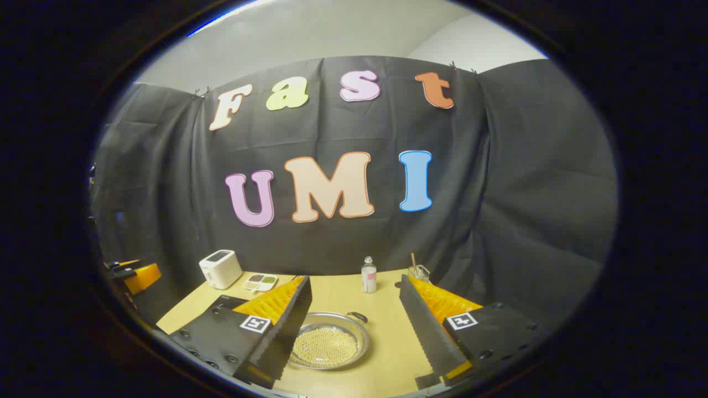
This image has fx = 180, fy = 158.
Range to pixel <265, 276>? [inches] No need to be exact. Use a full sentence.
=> Measured from the camera, pixel <265, 276> is 30 inches away.
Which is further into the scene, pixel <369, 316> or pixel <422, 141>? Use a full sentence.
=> Checking pixel <369, 316> against pixel <422, 141>, the farther from the camera turns out to be pixel <422, 141>.
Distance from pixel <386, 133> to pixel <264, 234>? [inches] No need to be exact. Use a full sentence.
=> Between pixel <264, 234> and pixel <386, 133>, the distance is 31 inches.
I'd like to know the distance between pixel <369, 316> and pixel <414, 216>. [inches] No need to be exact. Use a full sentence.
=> The 3D distance between pixel <369, 316> and pixel <414, 216> comes to 21 inches.
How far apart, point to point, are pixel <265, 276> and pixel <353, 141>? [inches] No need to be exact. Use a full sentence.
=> The estimated distance from pixel <353, 141> to pixel <265, 276> is 34 inches.
